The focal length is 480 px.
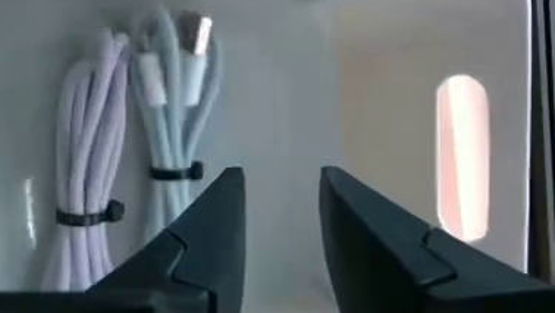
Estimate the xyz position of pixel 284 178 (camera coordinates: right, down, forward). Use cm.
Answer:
(0.2, 0.9, 19.8)

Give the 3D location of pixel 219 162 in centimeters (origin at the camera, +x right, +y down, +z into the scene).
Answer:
(-2.2, 0.2, 18.1)

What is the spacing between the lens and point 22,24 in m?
0.13

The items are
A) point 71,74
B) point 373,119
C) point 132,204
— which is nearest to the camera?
point 71,74

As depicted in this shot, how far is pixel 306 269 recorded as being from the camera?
0.674ft

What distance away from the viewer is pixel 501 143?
15.2cm

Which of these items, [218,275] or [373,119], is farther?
[373,119]

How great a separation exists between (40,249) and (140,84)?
0.200 feet

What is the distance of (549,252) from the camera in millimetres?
322

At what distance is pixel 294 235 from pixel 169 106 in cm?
7.9

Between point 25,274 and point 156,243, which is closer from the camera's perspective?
point 156,243

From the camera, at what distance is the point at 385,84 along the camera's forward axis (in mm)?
179

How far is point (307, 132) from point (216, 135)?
41mm

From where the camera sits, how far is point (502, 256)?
161 millimetres

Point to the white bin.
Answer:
[425,41]

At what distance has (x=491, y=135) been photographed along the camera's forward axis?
0.15 m

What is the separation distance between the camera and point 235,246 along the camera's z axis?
7.6cm

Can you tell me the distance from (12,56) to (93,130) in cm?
3.2
